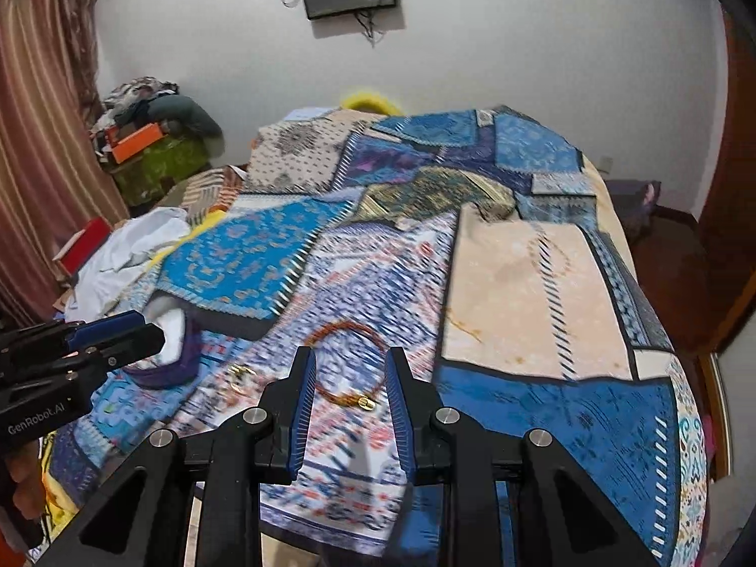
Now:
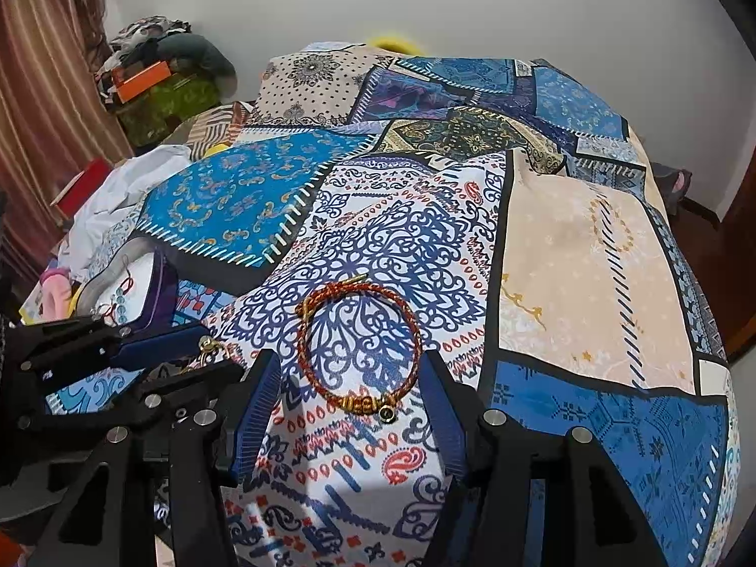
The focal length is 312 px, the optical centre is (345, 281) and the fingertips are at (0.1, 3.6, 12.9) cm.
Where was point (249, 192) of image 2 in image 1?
[254, 258]
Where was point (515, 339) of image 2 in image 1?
[458, 353]
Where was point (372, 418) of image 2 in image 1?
[358, 408]
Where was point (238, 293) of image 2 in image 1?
[254, 338]
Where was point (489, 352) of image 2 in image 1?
[438, 362]
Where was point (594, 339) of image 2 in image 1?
[527, 347]
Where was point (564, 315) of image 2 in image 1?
[501, 332]
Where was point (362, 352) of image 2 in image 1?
[349, 367]
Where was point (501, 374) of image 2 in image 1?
[445, 375]
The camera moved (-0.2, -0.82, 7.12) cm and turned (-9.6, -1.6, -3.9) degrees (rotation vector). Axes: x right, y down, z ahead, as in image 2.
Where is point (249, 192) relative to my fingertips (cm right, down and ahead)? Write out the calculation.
Match in image 1: (254, 258)
Lens distortion: too large to triangulate
Estimated depth ≈ 29.1 cm
Right of the camera ≈ -9.5 cm
Down from the camera ≈ -8.8 cm
From the fingertips = (right, down, depth) − fingertips = (-9.5, -8.8, 29.1) − (0.1, 3.6, 12.9) = (-9.6, -12.4, 16.2) cm
Between the fingers? no
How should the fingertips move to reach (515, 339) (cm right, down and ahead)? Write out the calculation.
Match in image 1: (458, 353)
Lens distortion: too large to triangulate
Estimated depth ≈ 13.2 cm
Right of the camera ≈ 8.2 cm
Down from the camera ≈ 2.8 cm
From the fingertips = (right, down, depth) − fingertips = (8.2, 2.8, 13.2) − (0.1, 3.6, 12.9) = (8.1, -0.8, 0.3) cm
Between the fingers? no
